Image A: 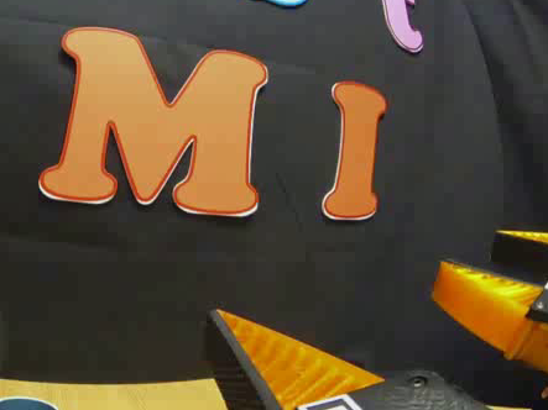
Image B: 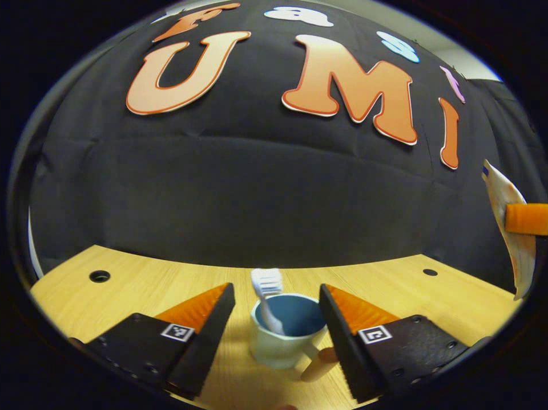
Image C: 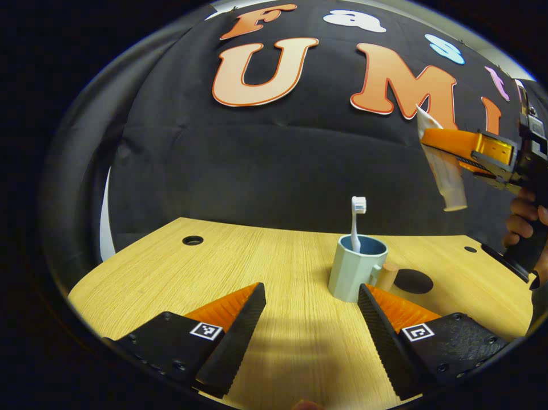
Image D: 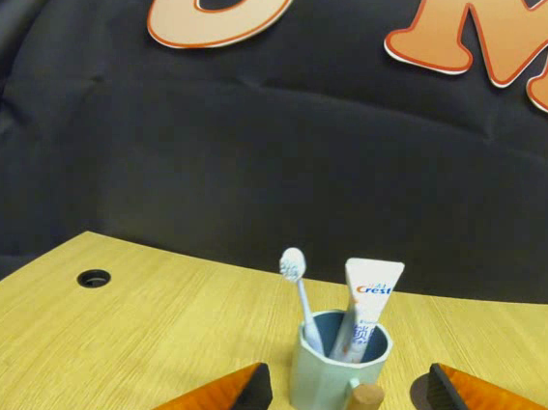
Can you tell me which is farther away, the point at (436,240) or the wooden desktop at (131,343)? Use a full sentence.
Seen from the camera, of the point at (436,240) and the wooden desktop at (131,343) the further one is the point at (436,240).
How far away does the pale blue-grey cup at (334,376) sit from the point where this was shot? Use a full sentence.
The pale blue-grey cup at (334,376) sits 20.3 cm from the camera.
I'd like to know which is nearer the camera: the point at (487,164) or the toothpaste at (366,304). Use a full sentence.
Comparing the point at (487,164) with the toothpaste at (366,304), the nearer to the camera is the toothpaste at (366,304).
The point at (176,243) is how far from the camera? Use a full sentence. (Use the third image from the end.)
The point at (176,243) lies at roughly 38.3 cm from the camera.
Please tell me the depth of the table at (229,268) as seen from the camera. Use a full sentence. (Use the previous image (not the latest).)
The photo places the table at (229,268) at a depth of 34.1 cm.
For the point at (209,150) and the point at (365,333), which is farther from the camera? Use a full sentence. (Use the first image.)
Between the point at (209,150) and the point at (365,333), the more distant from the lens is the point at (365,333).
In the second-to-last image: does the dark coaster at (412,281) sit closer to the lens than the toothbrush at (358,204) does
no
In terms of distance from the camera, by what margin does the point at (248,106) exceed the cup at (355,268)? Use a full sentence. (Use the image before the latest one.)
The point at (248,106) is more remote from the camera than the cup at (355,268) by 20.6 cm.
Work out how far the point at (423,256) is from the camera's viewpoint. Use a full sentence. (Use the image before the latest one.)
From the lens, the point at (423,256) is about 33.8 cm away.
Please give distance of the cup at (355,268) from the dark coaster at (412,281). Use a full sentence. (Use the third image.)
From the cup at (355,268) to the dark coaster at (412,281) it is 17.8 cm.
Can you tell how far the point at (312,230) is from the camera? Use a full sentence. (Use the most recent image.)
The distance between the lens and the point at (312,230) is 48.0 cm.
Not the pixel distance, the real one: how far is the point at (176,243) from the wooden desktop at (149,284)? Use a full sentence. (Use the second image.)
The point at (176,243) and the wooden desktop at (149,284) are 13.9 cm apart.
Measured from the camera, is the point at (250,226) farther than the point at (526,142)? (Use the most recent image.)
yes
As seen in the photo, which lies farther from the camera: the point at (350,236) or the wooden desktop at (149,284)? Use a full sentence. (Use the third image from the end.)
Comparing the point at (350,236) with the wooden desktop at (149,284), the object at greater depth is the point at (350,236).
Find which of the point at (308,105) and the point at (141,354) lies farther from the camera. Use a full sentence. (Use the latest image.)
Of the point at (308,105) and the point at (141,354), the more distant from the viewpoint is the point at (308,105).
